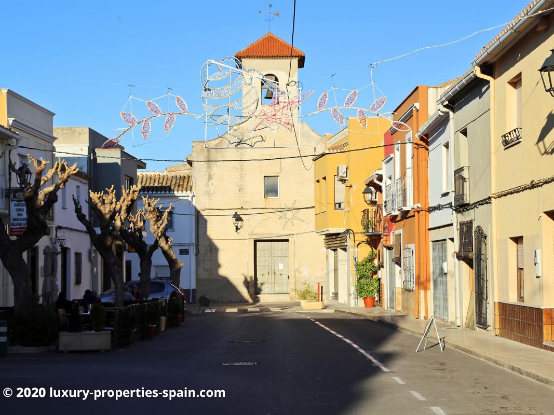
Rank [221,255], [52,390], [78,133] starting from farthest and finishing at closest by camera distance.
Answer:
[221,255] → [78,133] → [52,390]

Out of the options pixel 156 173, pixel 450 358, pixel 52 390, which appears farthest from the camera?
pixel 156 173

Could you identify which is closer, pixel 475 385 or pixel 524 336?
pixel 475 385

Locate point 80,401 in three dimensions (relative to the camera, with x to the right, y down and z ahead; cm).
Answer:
(-266, 262, 1019)

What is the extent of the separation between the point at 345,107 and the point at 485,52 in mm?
3921

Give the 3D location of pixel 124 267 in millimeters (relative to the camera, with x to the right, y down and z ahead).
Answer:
(-8829, 3499, 43528)

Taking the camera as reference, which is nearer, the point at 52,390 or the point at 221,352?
the point at 52,390

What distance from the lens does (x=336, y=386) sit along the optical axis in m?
11.4

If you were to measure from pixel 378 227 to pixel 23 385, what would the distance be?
24961mm

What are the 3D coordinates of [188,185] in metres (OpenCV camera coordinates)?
(-5.45, -1.33, 46.47)

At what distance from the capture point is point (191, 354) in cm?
1639

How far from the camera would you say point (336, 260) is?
137 feet

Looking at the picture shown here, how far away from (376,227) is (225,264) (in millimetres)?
12497

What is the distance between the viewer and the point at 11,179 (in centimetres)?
2678

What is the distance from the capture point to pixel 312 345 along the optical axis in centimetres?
1824

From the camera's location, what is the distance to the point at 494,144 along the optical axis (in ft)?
62.1

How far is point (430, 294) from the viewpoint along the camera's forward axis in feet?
87.2

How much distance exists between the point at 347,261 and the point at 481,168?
19.7 meters

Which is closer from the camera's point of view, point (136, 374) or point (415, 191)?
point (136, 374)

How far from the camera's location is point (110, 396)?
34.8 feet

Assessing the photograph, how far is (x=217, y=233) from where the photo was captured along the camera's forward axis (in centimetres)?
4490

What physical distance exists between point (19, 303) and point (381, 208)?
66.0ft

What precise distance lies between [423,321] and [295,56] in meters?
20.7
